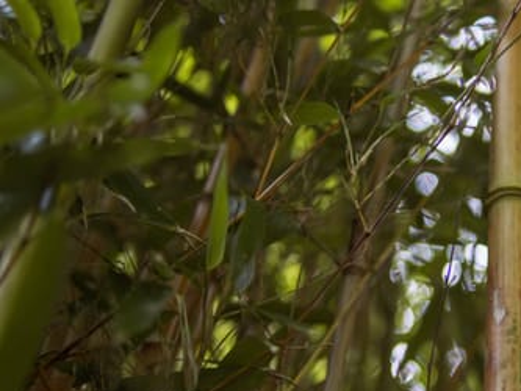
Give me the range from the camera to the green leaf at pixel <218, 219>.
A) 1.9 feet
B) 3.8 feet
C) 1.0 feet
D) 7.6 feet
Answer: B
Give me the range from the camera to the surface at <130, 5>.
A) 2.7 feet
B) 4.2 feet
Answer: B
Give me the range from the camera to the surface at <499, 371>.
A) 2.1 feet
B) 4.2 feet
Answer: B
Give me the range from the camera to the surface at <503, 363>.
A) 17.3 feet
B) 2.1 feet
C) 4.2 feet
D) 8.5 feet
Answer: C
